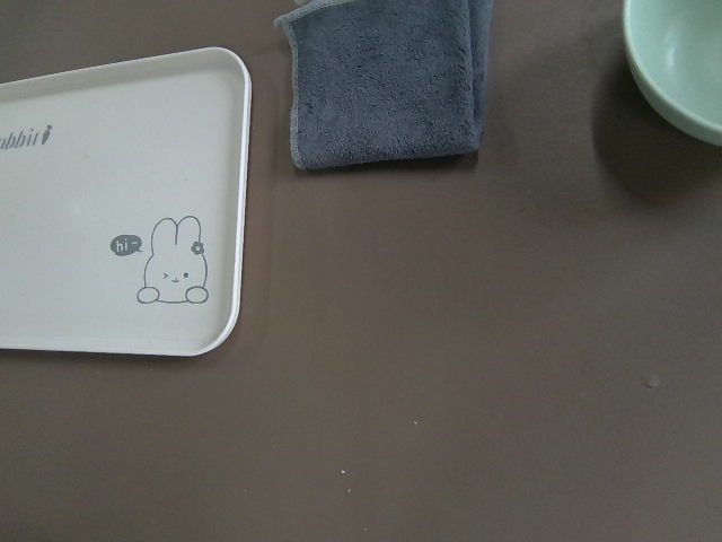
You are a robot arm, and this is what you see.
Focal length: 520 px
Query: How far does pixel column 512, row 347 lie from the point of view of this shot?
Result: 299 mm.
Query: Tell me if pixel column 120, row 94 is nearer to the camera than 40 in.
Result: Yes.
